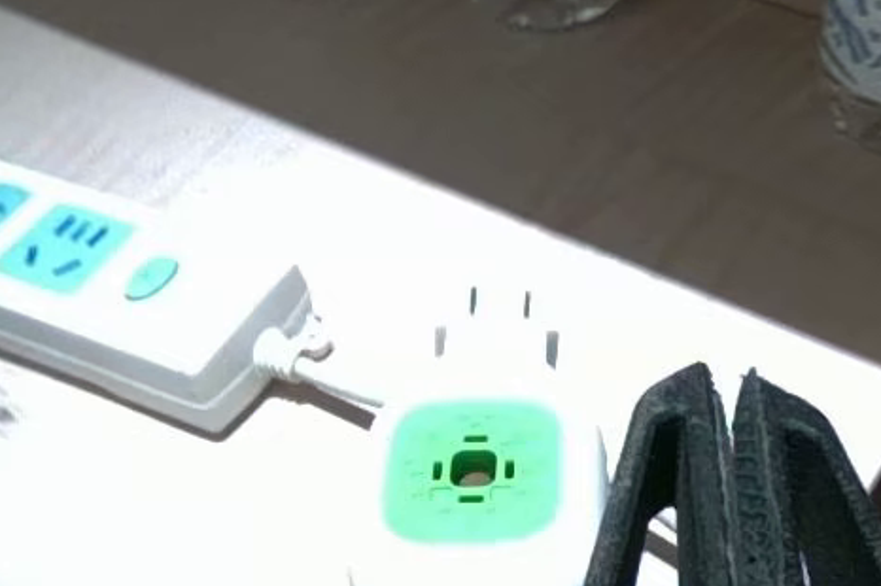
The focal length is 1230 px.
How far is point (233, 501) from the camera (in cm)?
34.2
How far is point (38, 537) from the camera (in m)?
0.340
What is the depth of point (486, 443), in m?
0.254
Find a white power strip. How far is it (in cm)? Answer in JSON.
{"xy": [125, 297], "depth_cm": 36.4}
